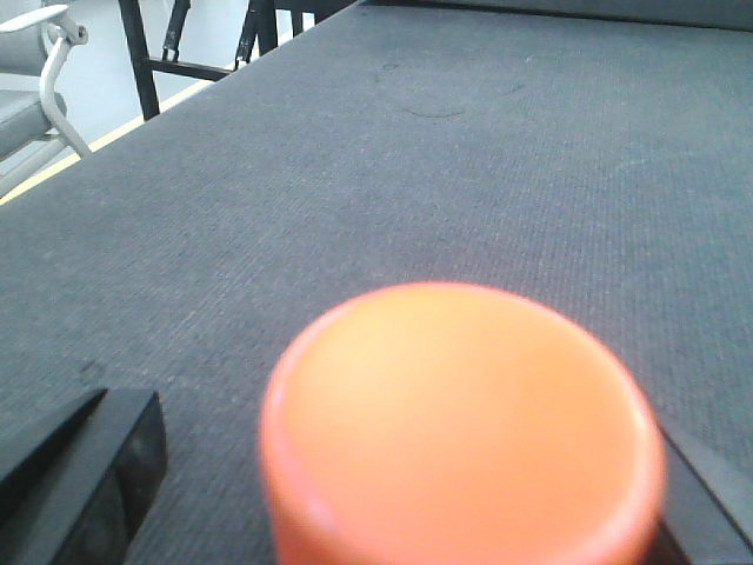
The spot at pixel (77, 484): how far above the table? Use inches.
2.0 in.
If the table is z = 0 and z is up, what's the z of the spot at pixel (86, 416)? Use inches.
1.8 in.
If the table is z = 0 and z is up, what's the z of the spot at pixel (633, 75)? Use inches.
0.0 in.
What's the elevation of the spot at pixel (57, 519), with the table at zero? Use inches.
2.1 in.
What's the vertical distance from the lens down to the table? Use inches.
4.8 in.
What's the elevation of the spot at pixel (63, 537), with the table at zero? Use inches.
2.1 in.
